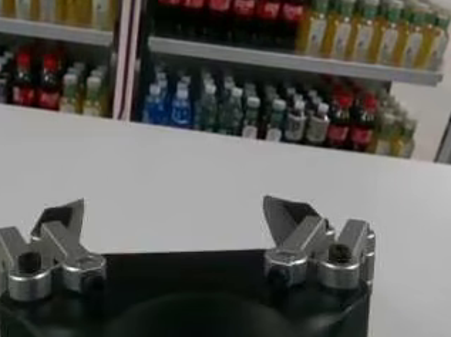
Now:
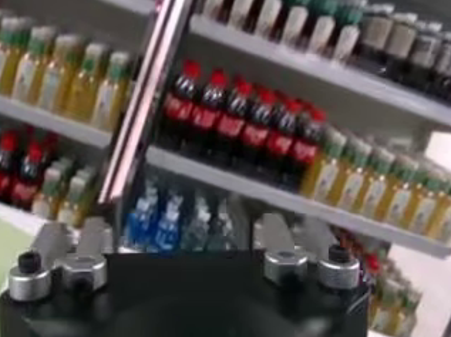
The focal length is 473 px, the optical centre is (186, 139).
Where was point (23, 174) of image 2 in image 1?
[44, 83]
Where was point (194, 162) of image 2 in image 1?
[192, 43]
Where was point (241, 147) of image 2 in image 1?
[233, 20]
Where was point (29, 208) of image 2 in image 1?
[57, 110]
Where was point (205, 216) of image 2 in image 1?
[212, 89]
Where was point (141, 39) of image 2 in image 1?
out of view
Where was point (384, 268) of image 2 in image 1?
[384, 104]
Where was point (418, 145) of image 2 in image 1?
out of view
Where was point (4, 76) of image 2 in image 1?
out of view
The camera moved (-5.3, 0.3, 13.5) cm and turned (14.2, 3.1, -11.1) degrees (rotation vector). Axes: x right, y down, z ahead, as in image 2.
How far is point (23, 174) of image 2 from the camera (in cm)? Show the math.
Match in image 1: (44, 83)
Lens distortion: small
With the camera's turn undone = (44, 83) rotated by (-14.2, -3.1, 11.1) degrees = (19, 171)
Disparity in x = 19 - 23 = -4 px, too small to triangulate
Estimated depth ≈ 122.6 cm
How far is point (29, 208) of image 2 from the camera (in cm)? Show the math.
Match in image 1: (57, 110)
Lens distortion: small
With the camera's turn undone = (57, 110) rotated by (-14.2, -3.1, 11.1) degrees = (25, 200)
Disparity in y = 200 - 208 = -8 px, too small to triangulate
Estimated depth ≈ 124.1 cm
